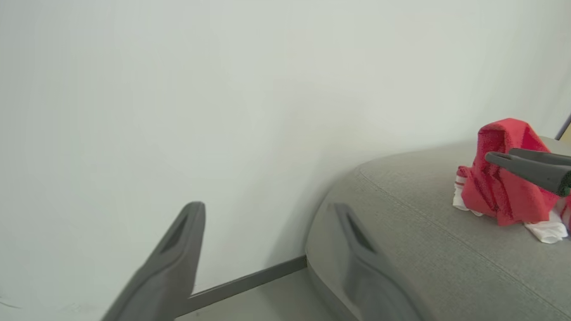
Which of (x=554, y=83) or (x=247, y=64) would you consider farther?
(x=554, y=83)

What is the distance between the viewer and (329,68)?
50.3 centimetres

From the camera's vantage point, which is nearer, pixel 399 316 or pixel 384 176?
pixel 399 316

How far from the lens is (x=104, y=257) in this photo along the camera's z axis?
1.455 ft

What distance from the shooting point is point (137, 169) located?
407mm

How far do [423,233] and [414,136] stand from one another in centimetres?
34.3

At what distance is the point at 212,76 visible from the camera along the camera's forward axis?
0.402m

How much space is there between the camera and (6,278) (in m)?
0.373

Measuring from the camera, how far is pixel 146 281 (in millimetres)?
73

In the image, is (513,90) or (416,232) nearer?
(416,232)

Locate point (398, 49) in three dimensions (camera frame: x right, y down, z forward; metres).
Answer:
(0.203, -0.199, 0.568)

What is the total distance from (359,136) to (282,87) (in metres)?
0.230

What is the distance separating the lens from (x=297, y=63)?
18.31 inches

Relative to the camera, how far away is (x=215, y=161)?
1.547 ft

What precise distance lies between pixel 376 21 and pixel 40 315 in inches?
27.01

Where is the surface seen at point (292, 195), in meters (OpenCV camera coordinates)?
(0.014, 0.070, 0.615)

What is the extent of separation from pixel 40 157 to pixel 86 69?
114 millimetres

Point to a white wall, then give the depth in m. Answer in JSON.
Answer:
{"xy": [120, 75], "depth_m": 0.340}
